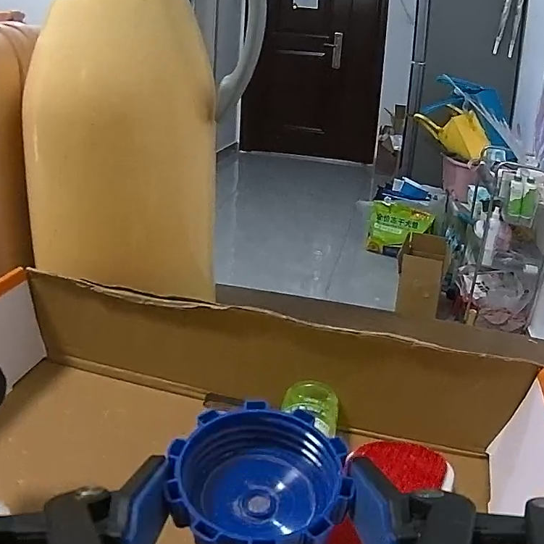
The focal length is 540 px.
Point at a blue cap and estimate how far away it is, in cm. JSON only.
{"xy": [257, 483], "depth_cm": 14.3}
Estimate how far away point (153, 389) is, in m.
0.337
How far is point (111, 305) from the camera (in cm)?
31.9
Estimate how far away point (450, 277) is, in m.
2.092
